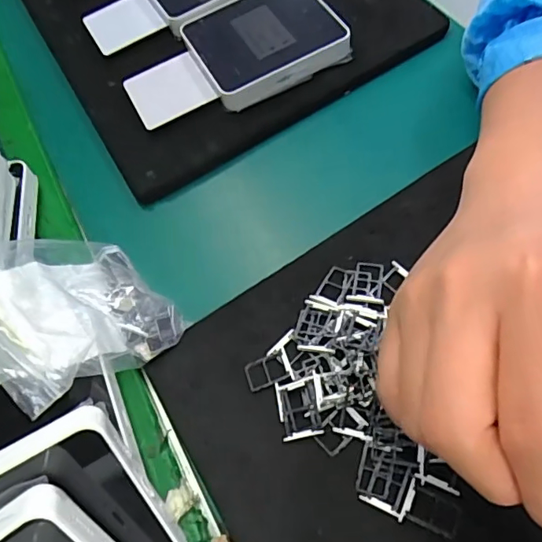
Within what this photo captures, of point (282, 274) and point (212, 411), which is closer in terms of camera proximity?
point (212, 411)

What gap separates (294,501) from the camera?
9.15 inches

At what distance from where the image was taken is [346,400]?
0.804 ft

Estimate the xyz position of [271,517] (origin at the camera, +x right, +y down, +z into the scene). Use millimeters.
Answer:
(0, 110, 231)

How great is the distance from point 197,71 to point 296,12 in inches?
3.22

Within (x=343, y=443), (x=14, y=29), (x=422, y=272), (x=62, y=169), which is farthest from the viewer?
(x=14, y=29)

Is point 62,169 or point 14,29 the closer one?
point 62,169

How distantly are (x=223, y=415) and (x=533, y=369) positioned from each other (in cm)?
15.7

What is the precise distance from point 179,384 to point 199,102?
0.623 ft

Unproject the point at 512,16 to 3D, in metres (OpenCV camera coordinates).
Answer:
(0.132, -0.138, 0.275)

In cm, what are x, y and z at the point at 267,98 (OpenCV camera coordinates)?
(-0.3, -11.7, 34.4)

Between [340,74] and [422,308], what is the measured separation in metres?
0.228

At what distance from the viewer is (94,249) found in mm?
298

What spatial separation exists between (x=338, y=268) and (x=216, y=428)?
105mm

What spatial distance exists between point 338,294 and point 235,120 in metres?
0.147

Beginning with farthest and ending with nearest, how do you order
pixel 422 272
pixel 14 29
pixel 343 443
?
1. pixel 14 29
2. pixel 343 443
3. pixel 422 272

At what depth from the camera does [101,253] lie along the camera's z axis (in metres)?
0.298

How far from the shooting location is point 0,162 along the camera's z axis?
285 mm

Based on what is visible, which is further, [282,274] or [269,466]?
[282,274]

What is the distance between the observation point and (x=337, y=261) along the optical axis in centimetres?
28.4

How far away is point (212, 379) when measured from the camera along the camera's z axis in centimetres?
26.7

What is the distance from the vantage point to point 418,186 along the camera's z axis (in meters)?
0.300

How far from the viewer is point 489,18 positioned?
0.284 m
